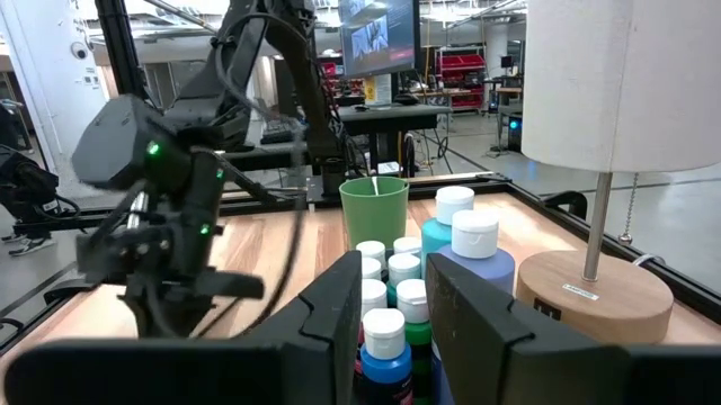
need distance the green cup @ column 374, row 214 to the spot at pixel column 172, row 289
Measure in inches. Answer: roughly 8.7in
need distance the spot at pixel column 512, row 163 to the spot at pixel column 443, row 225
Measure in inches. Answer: roughly 150.2in
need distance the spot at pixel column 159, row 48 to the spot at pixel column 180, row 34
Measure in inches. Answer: roughly 12.1in
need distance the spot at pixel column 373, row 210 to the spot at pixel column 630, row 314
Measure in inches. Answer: roughly 10.5in
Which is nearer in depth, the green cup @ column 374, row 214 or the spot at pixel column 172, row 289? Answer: the spot at pixel column 172, row 289
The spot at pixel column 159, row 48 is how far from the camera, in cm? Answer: roughly 425.2cm
